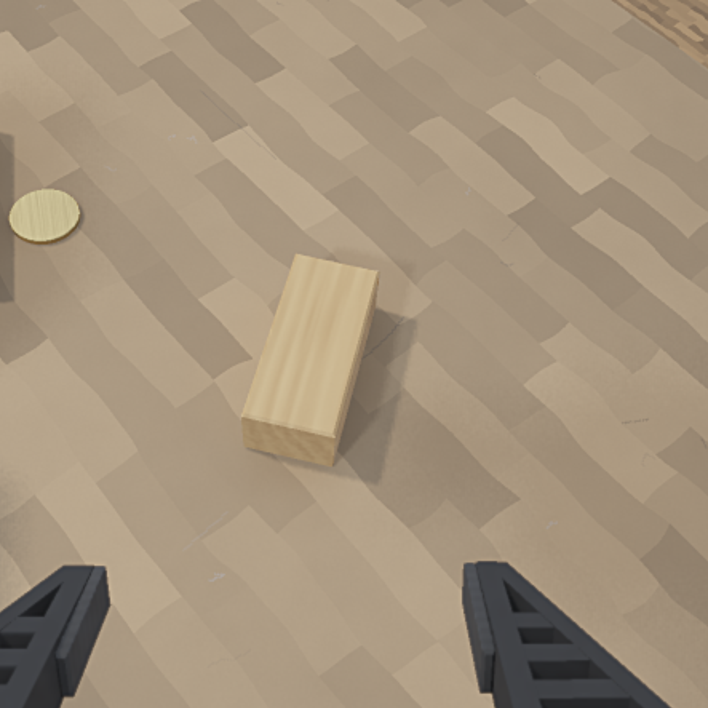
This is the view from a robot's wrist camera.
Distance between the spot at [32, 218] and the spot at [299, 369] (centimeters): 11 centimetres
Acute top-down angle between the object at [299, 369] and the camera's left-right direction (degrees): 77 degrees
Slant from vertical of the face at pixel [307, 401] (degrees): 90 degrees
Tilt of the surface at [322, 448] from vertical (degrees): 0 degrees
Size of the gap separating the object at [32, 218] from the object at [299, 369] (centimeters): 7 centimetres
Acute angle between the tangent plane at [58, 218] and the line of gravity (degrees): 90 degrees
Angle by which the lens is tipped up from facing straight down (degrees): 33 degrees
